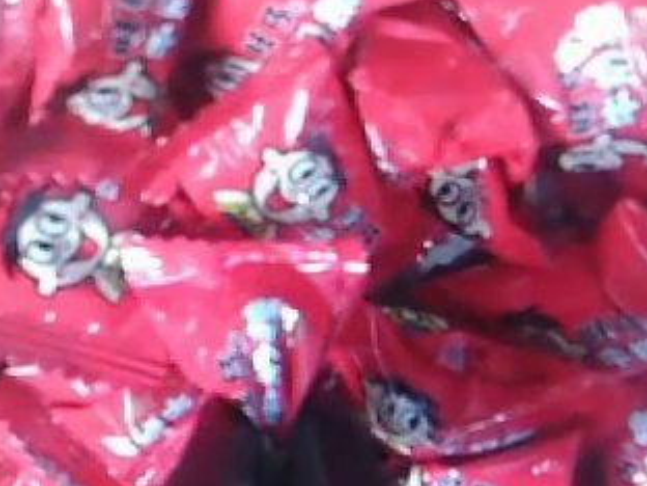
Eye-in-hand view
Point (368, 368) has a depth from the camera of 132 mm.
Checking point (177, 84) against point (397, 329), the one with less depth is point (177, 84).
Looking through the camera, point (256, 96) is about 115 mm away.
Seen from the camera, point (589, 106) lies at a depth of 119 mm.
Between point (368, 368) and point (299, 11), the distance is 47 mm.
The camera is separated from point (71, 96) by 107 mm.
The 3D distance between point (71, 96) and point (589, 106) comes to 59 mm.
